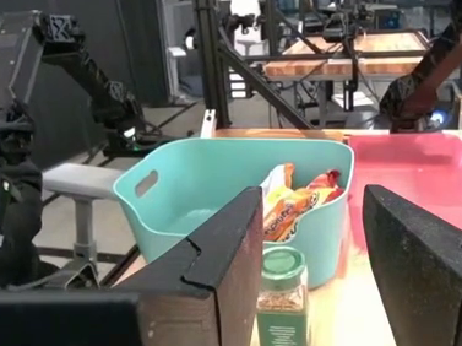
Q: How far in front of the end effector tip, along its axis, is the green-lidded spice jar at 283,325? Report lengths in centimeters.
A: 15.9 cm
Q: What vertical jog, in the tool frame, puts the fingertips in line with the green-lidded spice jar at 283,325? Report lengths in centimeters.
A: 20.3 cm down
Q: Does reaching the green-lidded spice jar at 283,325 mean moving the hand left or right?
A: left
